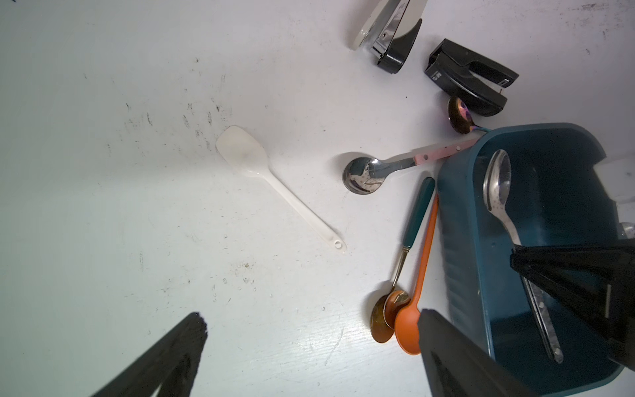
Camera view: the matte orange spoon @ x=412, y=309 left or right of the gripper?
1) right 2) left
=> 1) right
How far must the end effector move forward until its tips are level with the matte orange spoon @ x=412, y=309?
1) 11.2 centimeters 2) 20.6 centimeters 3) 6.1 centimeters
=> 1) 11.2 centimeters
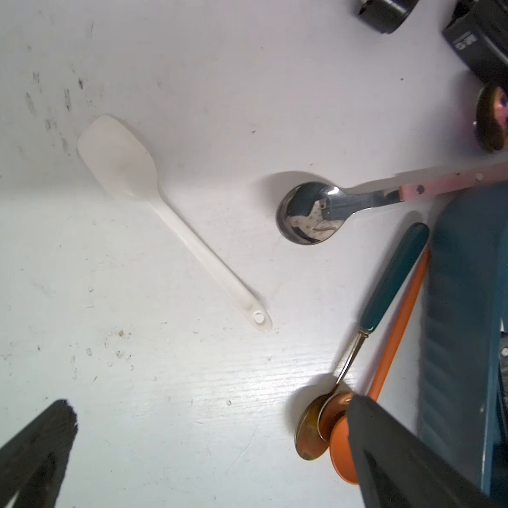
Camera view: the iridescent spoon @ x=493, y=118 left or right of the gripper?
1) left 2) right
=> 2) right
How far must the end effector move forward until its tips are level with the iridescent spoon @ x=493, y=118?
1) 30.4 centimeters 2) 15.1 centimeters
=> 2) 15.1 centimeters
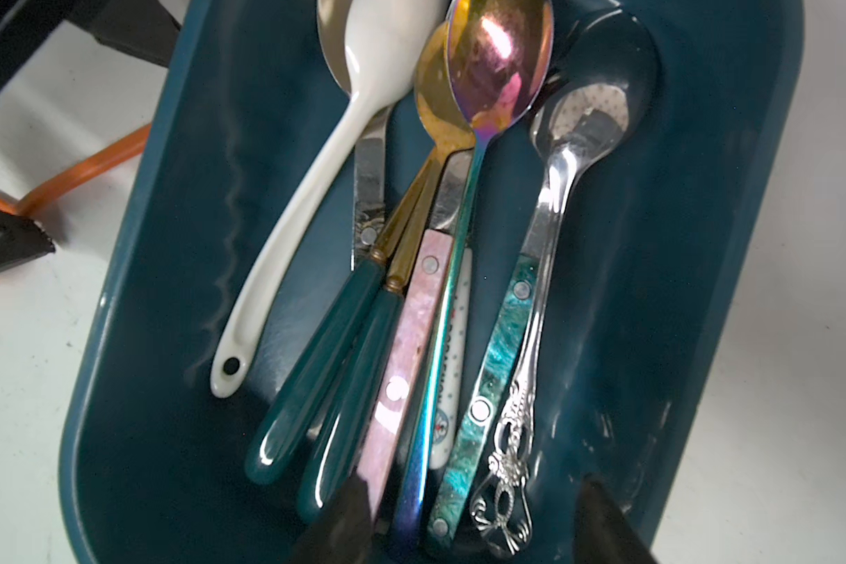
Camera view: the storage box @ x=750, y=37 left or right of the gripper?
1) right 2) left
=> 1) right
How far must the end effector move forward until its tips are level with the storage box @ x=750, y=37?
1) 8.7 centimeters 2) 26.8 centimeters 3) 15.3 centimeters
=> 1) 8.7 centimeters
